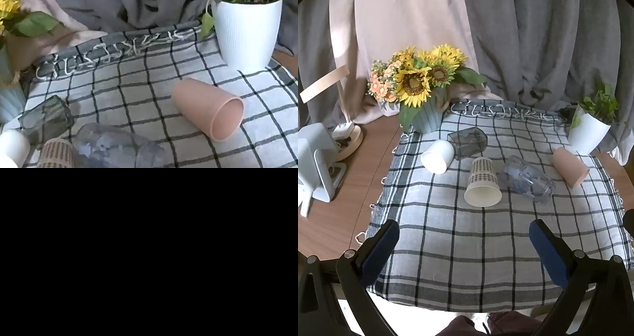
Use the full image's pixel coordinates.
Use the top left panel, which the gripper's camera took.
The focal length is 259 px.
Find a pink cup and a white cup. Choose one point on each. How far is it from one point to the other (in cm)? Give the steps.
Pink cup: pixel (210, 107), depth ≈ 36.5 cm
White cup: pixel (8, 152), depth ≈ 38.9 cm
Gap in the image plane ≈ 34.0 cm
Depth gap = 38.9 - 36.5 = 2.4 cm
Total distance = √(gap in the image plane² + depth gap²) = √(34.0² + 2.4²) = 34.1 cm
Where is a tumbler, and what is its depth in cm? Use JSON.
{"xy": [119, 154], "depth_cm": 33.7}
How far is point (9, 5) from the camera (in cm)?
42.0
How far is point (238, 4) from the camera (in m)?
0.39
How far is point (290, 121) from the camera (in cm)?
40.1
